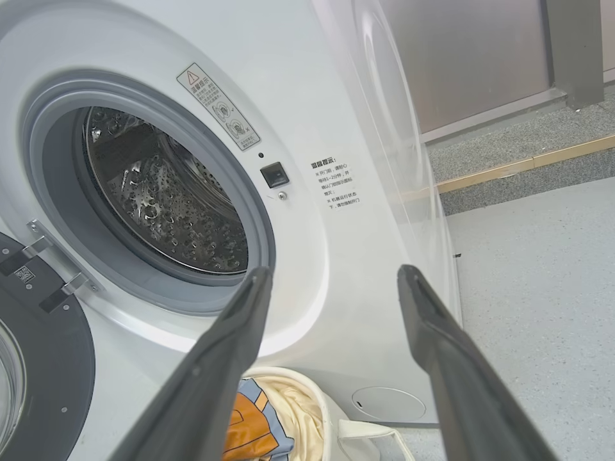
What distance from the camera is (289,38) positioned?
0.23 m

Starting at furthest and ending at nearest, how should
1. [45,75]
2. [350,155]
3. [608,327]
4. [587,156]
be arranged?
[587,156] > [608,327] > [45,75] > [350,155]

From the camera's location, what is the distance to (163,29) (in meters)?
0.26

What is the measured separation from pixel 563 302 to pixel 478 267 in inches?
7.63

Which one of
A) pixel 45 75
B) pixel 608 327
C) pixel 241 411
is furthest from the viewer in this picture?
pixel 608 327

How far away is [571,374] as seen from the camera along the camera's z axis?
474 mm

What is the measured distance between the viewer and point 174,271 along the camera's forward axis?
1.827 ft

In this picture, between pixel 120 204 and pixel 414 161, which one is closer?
pixel 414 161

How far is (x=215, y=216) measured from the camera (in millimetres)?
794

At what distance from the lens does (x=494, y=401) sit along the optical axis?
5.8 centimetres

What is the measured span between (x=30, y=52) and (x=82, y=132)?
0.479 feet

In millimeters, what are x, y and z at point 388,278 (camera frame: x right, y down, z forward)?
(86, 52, 330)

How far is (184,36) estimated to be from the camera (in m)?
0.25

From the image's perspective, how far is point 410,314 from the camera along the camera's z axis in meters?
0.09

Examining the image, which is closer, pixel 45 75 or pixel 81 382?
pixel 45 75

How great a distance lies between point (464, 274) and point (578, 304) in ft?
0.76

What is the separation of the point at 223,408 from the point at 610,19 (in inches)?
52.50

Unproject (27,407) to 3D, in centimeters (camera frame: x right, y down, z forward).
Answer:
(-39.3, 24.9, 45.7)

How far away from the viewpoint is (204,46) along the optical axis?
250 mm

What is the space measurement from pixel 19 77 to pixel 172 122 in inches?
7.55

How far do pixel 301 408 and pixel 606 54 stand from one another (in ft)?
4.18

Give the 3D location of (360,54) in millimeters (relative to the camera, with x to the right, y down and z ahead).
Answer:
(49, -165, 289)
